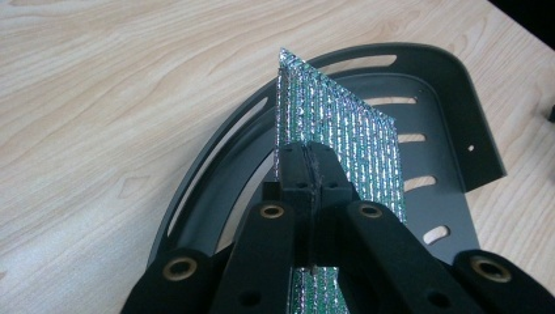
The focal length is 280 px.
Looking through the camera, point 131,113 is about 20 cm away.
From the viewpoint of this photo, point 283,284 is 5 cm away.
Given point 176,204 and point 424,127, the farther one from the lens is point 424,127.
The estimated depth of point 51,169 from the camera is 17 cm.
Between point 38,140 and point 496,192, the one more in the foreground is point 38,140.
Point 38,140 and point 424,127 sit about 30 cm from each other.
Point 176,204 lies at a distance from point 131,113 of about 10 cm.
